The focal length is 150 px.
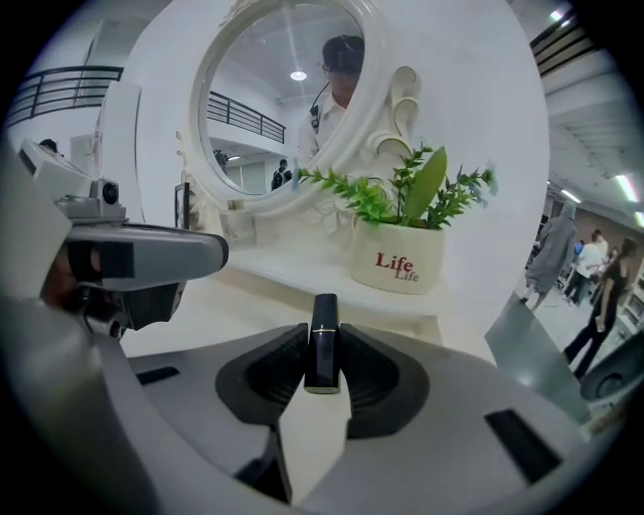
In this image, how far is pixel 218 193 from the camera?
319 mm

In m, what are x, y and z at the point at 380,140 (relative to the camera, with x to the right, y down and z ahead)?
(0.088, -0.171, 0.193)

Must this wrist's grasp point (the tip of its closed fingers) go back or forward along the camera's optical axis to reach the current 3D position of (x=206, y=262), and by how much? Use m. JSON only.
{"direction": "back", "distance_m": 0.030}

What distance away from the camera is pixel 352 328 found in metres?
0.095

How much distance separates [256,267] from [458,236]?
1.180 feet

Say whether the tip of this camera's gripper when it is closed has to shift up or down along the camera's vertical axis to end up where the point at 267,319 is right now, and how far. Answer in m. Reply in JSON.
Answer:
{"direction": "down", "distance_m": 0.061}

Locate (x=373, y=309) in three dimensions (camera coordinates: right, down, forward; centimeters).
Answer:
(5.7, 6.4, 16.1)

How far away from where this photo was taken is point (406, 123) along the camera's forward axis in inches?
7.02

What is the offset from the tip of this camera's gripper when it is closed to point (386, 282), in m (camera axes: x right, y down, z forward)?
(0.081, -0.019, 0.060)

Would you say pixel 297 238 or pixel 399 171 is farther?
pixel 297 238

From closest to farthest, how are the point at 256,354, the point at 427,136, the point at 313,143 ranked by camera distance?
the point at 256,354
the point at 427,136
the point at 313,143

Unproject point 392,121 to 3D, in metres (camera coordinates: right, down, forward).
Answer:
(0.108, -0.204, 0.180)

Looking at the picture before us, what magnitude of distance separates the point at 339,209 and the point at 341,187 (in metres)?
0.127

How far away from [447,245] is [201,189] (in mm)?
591

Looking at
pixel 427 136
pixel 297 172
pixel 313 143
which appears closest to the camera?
pixel 297 172

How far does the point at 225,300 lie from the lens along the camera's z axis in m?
0.277

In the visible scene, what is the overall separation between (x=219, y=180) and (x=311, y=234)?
0.292 metres

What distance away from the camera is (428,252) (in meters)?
0.145

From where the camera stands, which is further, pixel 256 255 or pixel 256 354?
pixel 256 255

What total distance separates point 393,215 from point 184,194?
1.686 ft

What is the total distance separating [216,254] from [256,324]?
196 mm

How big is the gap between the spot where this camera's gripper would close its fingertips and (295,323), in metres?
0.149

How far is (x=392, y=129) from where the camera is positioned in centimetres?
18.6

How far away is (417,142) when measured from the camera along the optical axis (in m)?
0.190

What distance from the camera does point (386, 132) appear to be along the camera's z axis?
189 millimetres

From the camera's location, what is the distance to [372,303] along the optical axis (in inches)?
6.39

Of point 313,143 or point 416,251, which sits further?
point 313,143
